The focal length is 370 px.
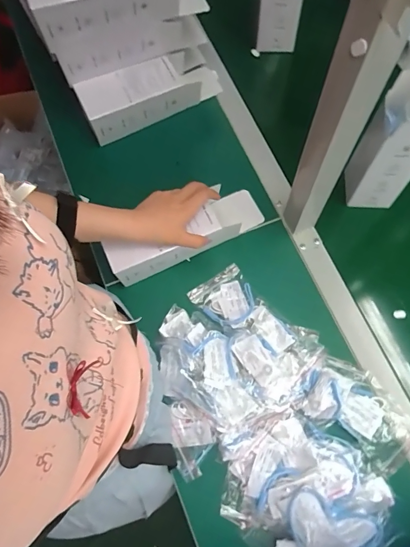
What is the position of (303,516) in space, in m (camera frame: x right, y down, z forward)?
(0.119, 0.294, 0.424)

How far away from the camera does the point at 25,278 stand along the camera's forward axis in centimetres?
22.5

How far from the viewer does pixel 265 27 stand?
70.1cm

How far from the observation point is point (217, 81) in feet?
2.317

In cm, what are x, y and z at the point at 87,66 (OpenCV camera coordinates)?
(-17.3, -30.6, 59.1)

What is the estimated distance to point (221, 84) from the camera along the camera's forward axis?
0.706 meters

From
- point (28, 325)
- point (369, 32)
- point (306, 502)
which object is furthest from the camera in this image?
point (306, 502)

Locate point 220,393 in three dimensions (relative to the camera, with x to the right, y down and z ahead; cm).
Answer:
(2.2, 16.3, 49.0)

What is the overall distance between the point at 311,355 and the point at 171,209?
0.281 m

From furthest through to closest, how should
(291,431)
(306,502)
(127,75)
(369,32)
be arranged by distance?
(127,75), (291,431), (306,502), (369,32)

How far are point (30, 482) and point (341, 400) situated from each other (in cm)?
39.7

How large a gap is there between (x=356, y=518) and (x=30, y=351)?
43.7 cm

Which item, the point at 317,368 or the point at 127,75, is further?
the point at 127,75

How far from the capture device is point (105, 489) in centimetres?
37.0

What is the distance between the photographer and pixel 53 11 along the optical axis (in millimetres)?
506

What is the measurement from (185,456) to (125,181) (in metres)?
0.451

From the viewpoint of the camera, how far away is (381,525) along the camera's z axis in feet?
1.388

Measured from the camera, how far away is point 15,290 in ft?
0.717

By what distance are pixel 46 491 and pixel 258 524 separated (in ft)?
1.170

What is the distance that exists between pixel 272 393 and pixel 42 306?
353 mm

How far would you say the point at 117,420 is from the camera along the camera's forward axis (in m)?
0.334

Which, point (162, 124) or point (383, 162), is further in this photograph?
point (162, 124)

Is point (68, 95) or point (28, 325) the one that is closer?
point (28, 325)
